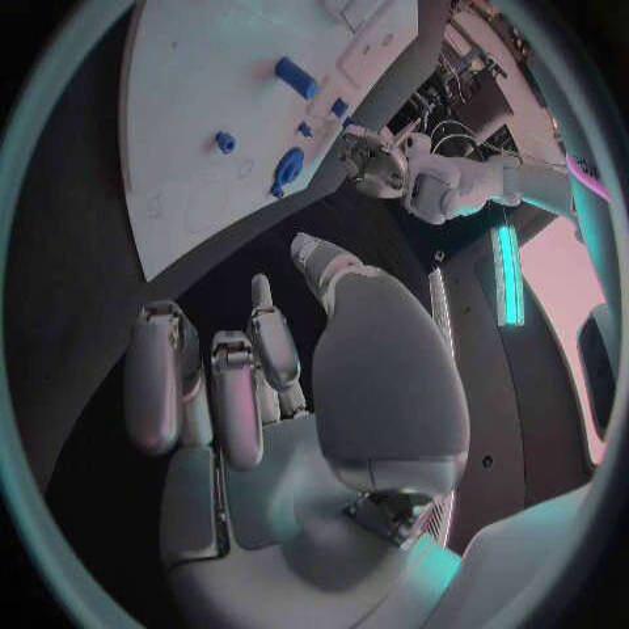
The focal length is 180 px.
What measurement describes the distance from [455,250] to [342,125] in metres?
2.91

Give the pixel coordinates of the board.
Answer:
(223,80)

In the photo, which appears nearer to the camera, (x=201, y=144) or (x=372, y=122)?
(x=201, y=144)

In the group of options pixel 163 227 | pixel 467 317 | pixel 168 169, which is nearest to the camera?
pixel 168 169

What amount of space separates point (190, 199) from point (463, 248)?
3212mm

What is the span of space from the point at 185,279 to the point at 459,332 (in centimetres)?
245.1

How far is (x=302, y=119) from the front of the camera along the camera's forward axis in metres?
0.18

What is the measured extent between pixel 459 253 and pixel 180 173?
3.22 metres

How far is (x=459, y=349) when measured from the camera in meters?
1.58

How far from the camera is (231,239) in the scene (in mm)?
306

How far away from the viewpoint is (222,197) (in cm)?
18.4

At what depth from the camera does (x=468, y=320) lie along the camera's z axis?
162.0 cm

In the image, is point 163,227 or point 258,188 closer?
point 163,227

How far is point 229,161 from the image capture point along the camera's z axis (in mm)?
149

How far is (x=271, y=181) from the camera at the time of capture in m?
0.26

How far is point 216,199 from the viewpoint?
179 mm

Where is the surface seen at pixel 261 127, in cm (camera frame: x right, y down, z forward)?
(-5.1, -16.0, 14.5)

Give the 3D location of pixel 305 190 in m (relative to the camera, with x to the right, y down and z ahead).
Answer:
(-0.010, -0.281, 0.454)
